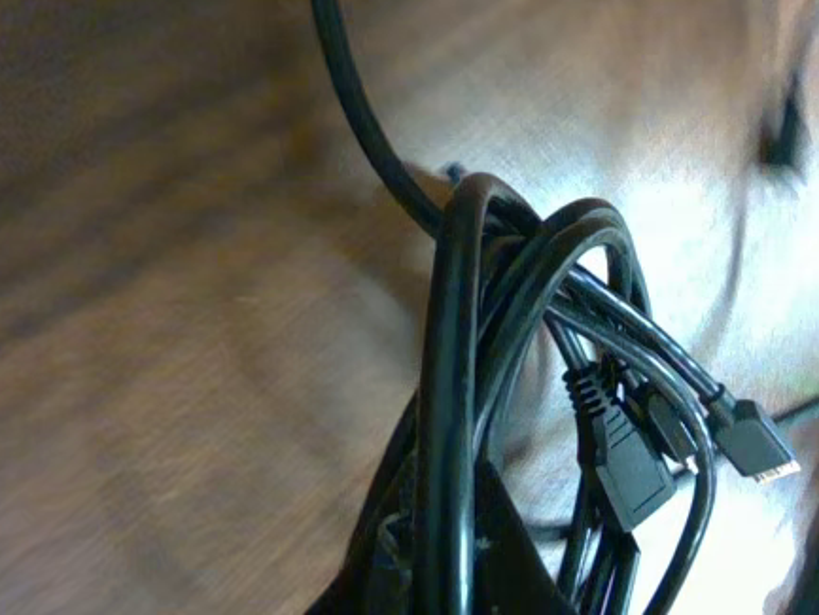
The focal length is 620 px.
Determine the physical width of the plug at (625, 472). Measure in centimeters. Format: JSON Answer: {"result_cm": 1.8}
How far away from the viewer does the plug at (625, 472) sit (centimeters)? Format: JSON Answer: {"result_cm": 16.4}
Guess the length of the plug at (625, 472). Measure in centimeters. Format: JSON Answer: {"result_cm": 4.4}
